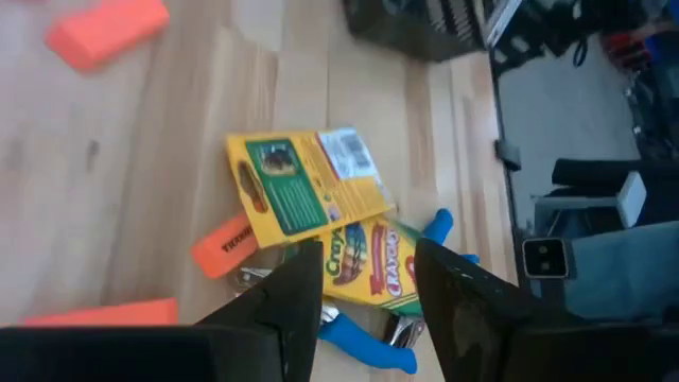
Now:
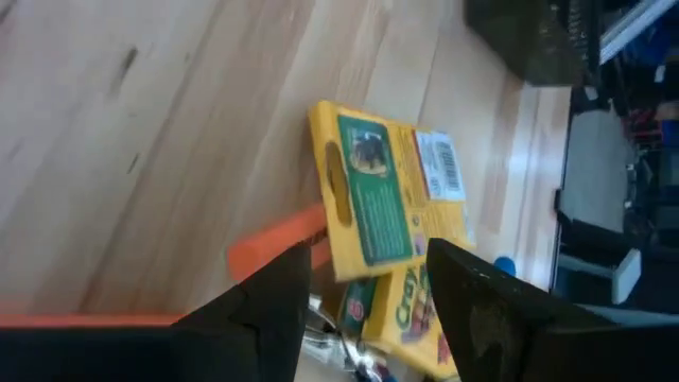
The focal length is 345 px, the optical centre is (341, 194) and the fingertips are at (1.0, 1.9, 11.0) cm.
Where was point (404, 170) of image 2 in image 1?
[311, 164]
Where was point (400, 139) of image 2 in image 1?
[304, 143]
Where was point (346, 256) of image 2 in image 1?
[266, 232]
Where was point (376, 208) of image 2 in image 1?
[289, 196]
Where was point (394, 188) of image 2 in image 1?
[303, 179]
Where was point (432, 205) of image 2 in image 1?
[342, 183]
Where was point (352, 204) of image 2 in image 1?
[267, 198]
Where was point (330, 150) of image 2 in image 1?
[241, 167]
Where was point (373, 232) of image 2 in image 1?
[289, 212]
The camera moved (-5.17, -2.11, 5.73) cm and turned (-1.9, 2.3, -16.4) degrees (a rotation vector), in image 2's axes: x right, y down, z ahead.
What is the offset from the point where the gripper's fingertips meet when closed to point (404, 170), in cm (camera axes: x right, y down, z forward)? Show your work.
Match in image 1: (311, 164)
Lens distortion: small
Corrected for the turn = (311, 164) rotated by (1.9, -2.3, 16.4) degrees = (308, 143)
Disparity in x = 308 − 404 = -96 px
Pixels from centre = 308 − 341 = -33 px
Depth = (focal length × move right − pixels from centre × move ahead) ÷ disparity = (345 × (-5.17) − (-33) × 5.73) ÷ (-96) = (-1783.65 − (-189.09)) ÷ (-96) = -1594.56 ÷ (-96) = 16.6 cm
Right of the camera = (x − centre x) × depth ÷ focal length = (404 − 341) × 16.6 ÷ 345 = 3.0 cm
Down from the camera = (y − centre y) × depth ÷ focal length = (170 − 194) × 16.6 ÷ 345 = -1.2 cm
Offset = (right, down, depth) − fingertips = (3.0, -1.2, 16.6) − (1.0, 1.9, 11.0) = (2.0, -3.1, 5.6) cm
Is that point where the fingertips would close? no
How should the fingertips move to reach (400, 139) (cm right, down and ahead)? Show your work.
Match in image 1: (304, 143)
Lens distortion: small
Corrected for the turn = (304, 143) rotated by (1.9, -2.3, 16.4) degrees = (308, 121)
Disparity in x = 308 − 400 = -92 px
Pixels from centre = 308 − 341 = -33 px
Depth = (focal length × move right − pixels from centre × move ahead) ÷ disparity = (345 × (-5.17) − (-33) × 5.73) ÷ (-92) = (-1783.65 − (-189.09)) ÷ (-92) = -1594.56 ÷ (-92) = 17.3 cm
Right of the camera = (x − centre x) × depth ÷ focal length = (400 − 341) × 17.3 ÷ 345 = 3.0 cm
Down from the camera = (y − centre y) × depth ÷ focal length = (139 − 194) × 17.3 ÷ 345 = -2.8 cm
Offset = (right, down, depth) − fingertips = (3.0, -2.8, 17.3) − (1.0, 1.9, 11.0) = (2.0, -4.7, 6.3) cm
Is that point where the fingertips would close? no
